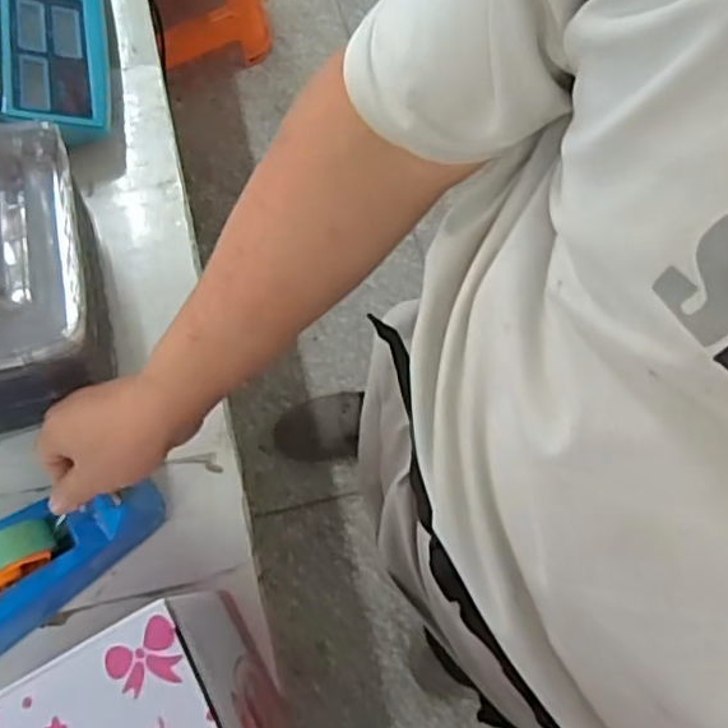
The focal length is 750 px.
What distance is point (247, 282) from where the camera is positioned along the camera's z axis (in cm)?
41.3

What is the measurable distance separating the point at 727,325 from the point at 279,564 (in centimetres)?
114.2

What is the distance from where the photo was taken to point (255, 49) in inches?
59.55

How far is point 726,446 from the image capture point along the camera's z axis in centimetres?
24.8

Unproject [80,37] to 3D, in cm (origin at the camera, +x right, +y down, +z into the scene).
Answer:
(-28.6, -33.0, 68.0)

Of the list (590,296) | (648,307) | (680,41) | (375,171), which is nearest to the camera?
(680,41)

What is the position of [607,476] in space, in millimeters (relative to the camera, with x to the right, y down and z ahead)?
(79, 34, 272)

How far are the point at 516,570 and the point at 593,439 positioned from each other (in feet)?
0.266

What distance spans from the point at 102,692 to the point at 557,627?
7.17 inches

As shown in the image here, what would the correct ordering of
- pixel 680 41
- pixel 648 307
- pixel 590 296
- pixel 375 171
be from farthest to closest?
pixel 375 171 > pixel 590 296 > pixel 648 307 > pixel 680 41

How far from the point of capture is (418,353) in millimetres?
372

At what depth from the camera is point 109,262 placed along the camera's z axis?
676mm

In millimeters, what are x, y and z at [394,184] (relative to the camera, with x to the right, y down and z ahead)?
(14, -95, 379)

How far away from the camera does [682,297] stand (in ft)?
0.730

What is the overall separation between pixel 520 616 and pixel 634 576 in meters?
0.061

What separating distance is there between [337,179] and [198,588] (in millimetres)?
388

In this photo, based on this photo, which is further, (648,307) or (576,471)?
(576,471)

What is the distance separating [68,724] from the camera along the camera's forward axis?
0.313 m

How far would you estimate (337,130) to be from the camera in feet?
1.186

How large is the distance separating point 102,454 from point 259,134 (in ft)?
3.800

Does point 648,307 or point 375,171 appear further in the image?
point 375,171

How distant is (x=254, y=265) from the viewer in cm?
40.7

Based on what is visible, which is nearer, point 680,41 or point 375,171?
point 680,41
